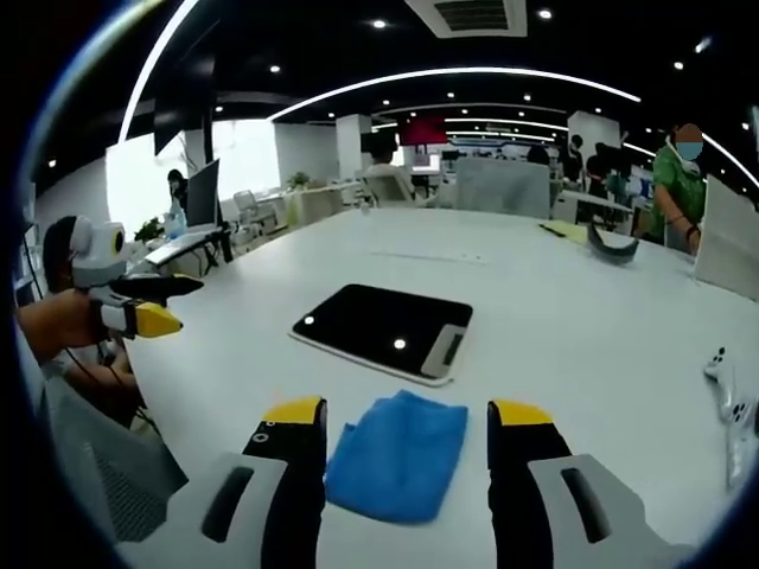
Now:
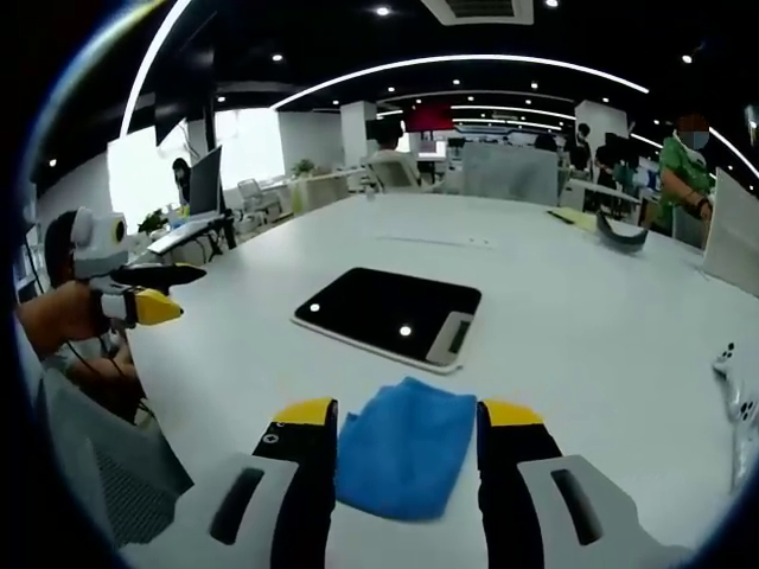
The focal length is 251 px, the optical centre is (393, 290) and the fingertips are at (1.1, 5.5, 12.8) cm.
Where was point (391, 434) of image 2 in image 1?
[386, 443]
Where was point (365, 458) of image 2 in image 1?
[362, 465]
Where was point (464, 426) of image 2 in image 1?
[455, 436]
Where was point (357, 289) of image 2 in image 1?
[353, 305]
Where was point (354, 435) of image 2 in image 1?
[351, 444]
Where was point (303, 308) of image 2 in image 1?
[300, 323]
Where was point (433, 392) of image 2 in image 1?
[426, 404]
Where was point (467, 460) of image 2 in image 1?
[459, 468]
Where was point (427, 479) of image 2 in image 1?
[421, 485]
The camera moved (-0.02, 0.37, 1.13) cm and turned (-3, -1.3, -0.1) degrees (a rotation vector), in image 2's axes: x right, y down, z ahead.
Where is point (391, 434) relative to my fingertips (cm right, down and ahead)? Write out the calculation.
Match in image 1: (386, 443)
Lens distortion: too large to triangulate
Depth by eye ≈ 16.8 cm
Right of the camera ≈ -0.2 cm
Down from the camera ≈ 10.9 cm
Offset = (right, down, depth) - fingertips = (-0.2, 10.9, 16.8) - (1.1, 5.5, 12.8) = (-1.3, 5.4, 4.0) cm
Between the fingers? no
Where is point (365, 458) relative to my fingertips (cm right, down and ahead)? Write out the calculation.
Match in image 1: (362, 465)
Lens distortion: too large to triangulate
Depth by eye ≈ 15.3 cm
Right of the camera ≈ -2.0 cm
Down from the camera ≈ 12.3 cm
Offset = (right, down, depth) - fingertips = (-2.0, 12.3, 15.3) - (1.1, 5.5, 12.8) = (-3.1, 6.8, 2.5) cm
Between the fingers? no
